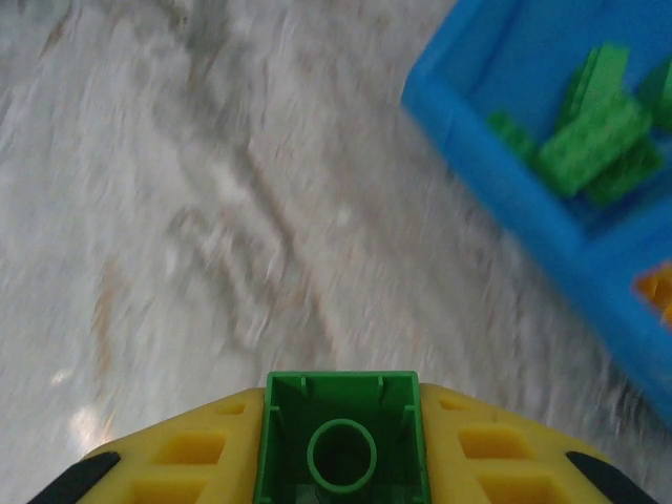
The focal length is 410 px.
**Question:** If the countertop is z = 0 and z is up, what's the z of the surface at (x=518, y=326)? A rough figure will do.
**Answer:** 0.00 m.

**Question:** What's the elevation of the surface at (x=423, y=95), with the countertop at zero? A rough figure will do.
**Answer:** 0.05 m.

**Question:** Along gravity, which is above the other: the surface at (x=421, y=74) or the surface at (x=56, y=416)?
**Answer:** The surface at (x=421, y=74).

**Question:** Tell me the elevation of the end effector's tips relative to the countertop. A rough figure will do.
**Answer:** 0.16 m.

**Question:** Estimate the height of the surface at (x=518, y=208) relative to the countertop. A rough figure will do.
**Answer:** 0.05 m.

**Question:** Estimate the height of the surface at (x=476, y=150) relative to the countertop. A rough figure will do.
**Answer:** 0.05 m.

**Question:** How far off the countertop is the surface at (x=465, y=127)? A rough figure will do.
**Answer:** 0.06 m.

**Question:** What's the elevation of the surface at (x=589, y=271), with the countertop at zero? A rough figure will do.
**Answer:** 0.06 m.

